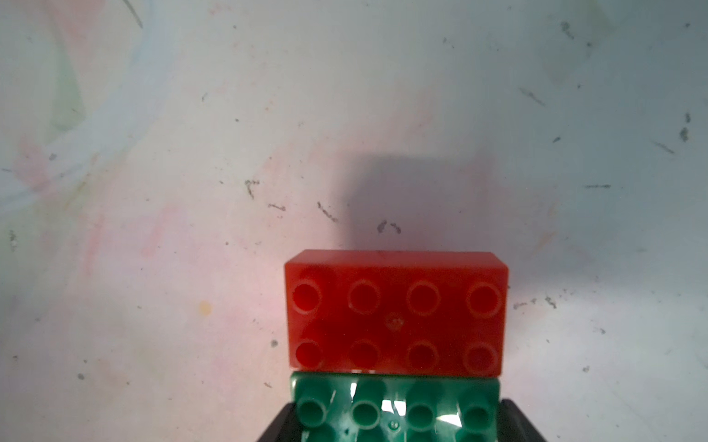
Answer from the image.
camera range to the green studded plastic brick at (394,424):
9 cm
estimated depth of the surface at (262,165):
13 cm
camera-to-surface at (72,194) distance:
14 cm
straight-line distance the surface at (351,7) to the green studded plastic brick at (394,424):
13 cm
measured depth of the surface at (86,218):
14 cm
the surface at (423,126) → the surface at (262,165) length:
6 cm
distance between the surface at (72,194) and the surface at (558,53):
19 cm
